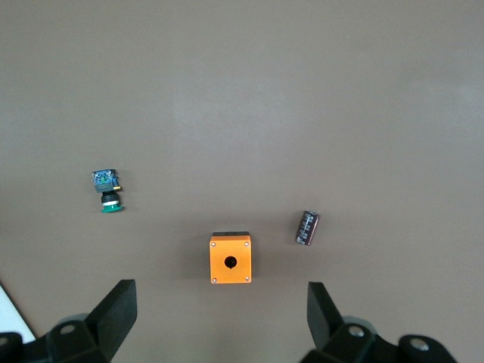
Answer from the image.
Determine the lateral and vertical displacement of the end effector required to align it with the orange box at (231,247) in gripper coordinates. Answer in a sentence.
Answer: The alignment correction needed for the orange box at (231,247) in the tool frame is 0.3 inches left and 3.7 inches down.
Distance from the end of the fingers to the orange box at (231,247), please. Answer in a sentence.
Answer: The gap between the jaw tips and the orange box at (231,247) is about 14.0 inches.
